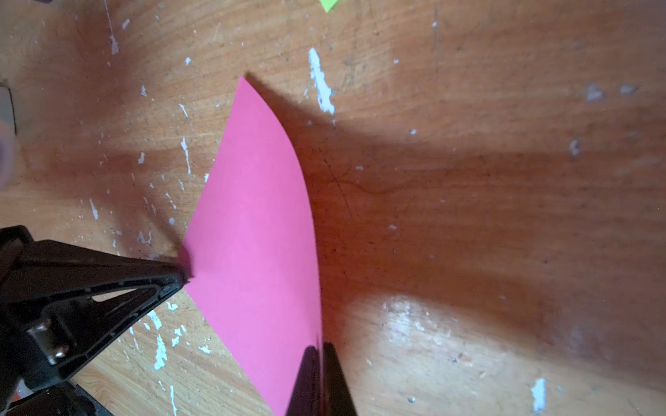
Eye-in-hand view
Please tell me the depth of the point at (x=160, y=290) as seen from the camera. Measure in centimeters. Answer: 16.9 cm
Work out how far the point at (x=148, y=379) is from the camera's viewpoint. Measure in centimeters. Answer: 24.4 cm
what depth is the point at (x=611, y=116) at
Measure in centimeters. Answer: 8.2 cm
